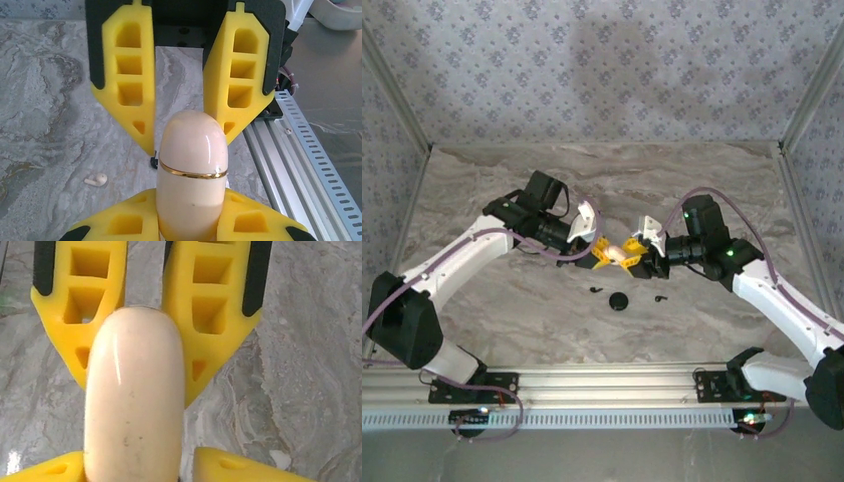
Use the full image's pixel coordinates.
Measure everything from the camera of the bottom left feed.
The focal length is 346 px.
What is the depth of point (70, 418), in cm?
35.1
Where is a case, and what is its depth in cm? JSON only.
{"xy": [132, 415], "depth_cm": 7.3}
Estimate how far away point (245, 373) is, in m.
0.38
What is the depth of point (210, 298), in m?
0.10
